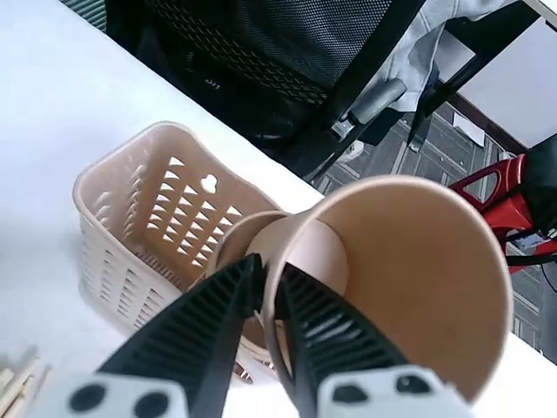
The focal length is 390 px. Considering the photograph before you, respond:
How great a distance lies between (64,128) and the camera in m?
0.405

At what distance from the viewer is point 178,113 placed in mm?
484

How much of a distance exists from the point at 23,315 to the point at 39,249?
0.056 m

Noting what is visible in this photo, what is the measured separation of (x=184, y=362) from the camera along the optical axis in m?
0.085

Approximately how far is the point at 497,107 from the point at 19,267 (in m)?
2.228

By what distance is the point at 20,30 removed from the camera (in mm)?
441

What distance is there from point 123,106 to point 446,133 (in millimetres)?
1916

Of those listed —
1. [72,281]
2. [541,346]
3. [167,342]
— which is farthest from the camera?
[541,346]

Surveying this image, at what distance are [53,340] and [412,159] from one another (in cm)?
175.8

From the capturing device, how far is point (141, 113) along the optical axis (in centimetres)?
45.9

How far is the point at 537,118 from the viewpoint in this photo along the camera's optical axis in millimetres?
1952

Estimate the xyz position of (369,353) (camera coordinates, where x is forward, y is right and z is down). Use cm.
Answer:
(8.7, 2.1, 3.3)

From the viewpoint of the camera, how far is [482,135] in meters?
2.165

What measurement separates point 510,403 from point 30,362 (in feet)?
1.654

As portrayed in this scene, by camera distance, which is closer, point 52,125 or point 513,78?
point 52,125

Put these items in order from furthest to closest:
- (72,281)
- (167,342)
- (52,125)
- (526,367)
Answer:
(526,367), (52,125), (72,281), (167,342)

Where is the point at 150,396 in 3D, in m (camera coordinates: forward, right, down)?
(0.073, -0.023, 0.036)

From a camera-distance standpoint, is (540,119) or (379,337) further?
(540,119)

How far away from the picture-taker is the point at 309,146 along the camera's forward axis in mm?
665

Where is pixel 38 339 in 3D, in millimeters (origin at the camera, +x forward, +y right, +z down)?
(295, -175, 101)

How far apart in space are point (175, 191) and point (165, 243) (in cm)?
7.3

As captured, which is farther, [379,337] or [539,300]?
[539,300]

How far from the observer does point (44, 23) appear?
1.507 ft
